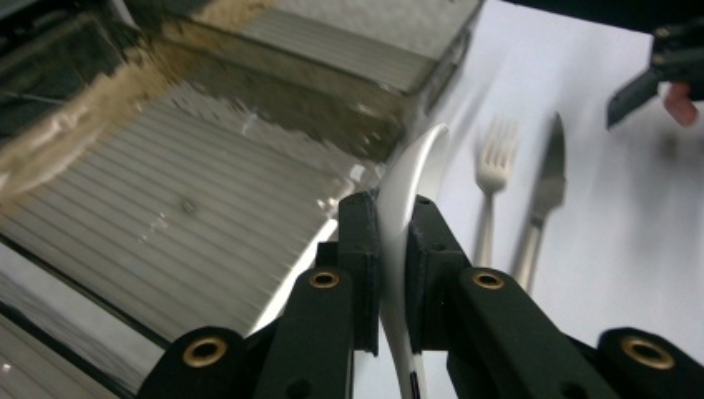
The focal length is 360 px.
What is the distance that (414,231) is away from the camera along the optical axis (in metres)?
0.09

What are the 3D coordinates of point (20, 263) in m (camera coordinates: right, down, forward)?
(-0.146, 0.028, 0.157)

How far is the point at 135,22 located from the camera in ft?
0.95

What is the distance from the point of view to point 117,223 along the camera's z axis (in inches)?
9.93

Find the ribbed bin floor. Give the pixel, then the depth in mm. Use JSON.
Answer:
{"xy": [183, 206], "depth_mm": 259}

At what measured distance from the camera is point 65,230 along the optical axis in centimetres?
24.9

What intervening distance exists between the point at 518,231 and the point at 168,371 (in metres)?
0.24

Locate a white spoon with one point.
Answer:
(415, 170)

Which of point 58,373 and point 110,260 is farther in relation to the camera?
point 110,260

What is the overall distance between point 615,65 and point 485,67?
0.419 feet

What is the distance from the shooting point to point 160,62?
11.18 inches

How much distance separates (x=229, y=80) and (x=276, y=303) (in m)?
0.15

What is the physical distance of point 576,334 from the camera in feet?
0.70

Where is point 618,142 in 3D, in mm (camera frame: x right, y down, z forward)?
(221, -48, 296)

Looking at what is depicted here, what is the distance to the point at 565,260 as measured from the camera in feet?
0.79

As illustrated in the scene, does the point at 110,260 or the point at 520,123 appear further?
the point at 520,123

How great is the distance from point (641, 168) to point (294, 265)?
0.28 m

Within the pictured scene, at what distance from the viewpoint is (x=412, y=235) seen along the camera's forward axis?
0.09 m

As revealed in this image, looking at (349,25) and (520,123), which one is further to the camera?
(349,25)
